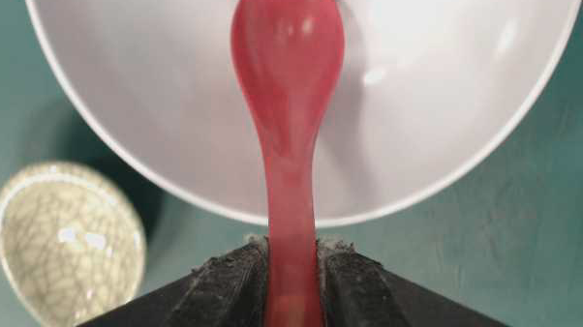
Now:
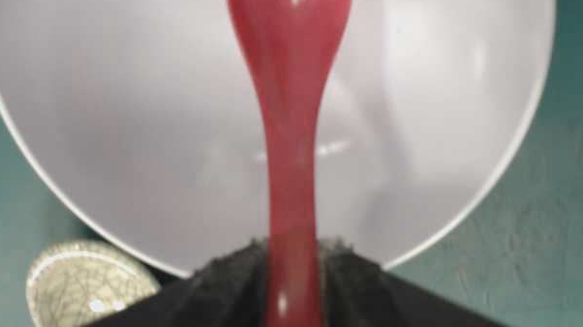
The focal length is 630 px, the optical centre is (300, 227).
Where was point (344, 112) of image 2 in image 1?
[352, 58]
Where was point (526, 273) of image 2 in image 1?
[499, 248]
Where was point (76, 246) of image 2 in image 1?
[58, 167]
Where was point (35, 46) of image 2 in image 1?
out of view
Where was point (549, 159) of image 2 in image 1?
[536, 134]
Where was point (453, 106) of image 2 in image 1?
[466, 53]
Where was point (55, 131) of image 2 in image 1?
[68, 23]
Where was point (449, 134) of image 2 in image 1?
[460, 79]
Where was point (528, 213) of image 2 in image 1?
[509, 187]
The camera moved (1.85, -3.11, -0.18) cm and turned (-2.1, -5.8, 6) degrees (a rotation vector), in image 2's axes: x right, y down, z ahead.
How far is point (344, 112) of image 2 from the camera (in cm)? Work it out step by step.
Same point in image 1: (352, 58)
Lens distortion: small
Corrected for the turn = (352, 58) rotated by (2.1, 5.8, -6) degrees = (398, 23)
Parallax in y = 23 - 112 = -89 px
Pixels from centre = 23 - 227 = -204 px
Depth = (focal length × move down - pixels from centre × move ahead) / parallax = (630 × (-3.11) - (-204) × (-0.18)) / (-89) = (-1959.3 - 36.72) / (-89) = -1996.02 / (-89) = 22.4 cm
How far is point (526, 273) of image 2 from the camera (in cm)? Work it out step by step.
Same point in image 1: (499, 248)
Lens distortion: small
Corrected for the turn = (499, 248) rotated by (2.1, 5.8, -6) degrees = (572, 200)
Parallax in y = 200 - 273 = -73 px
Pixels from centre = 200 - 227 = -27 px
Depth = (focal length × move down - pixels from centre × move ahead) / parallax = (630 × (-3.11) - (-27) × (-0.18)) / (-73) = (-1959.3 - 4.86) / (-73) = -1964.16 / (-73) = 26.9 cm
